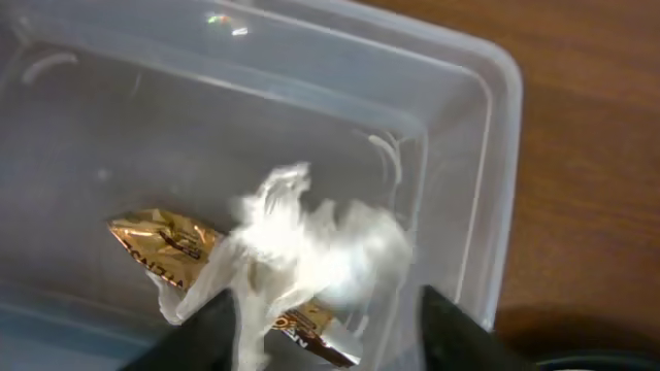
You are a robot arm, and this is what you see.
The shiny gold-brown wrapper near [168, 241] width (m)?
It's about 0.034 m across.
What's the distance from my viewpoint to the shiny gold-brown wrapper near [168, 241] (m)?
The camera is 0.201 m from the shiny gold-brown wrapper near [168, 241].
